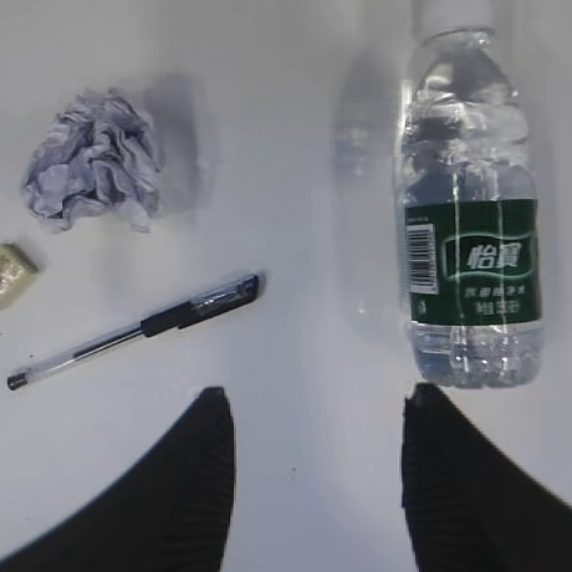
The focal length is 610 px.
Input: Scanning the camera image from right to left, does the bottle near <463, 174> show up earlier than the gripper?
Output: yes
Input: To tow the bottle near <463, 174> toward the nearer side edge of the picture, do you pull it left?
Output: no
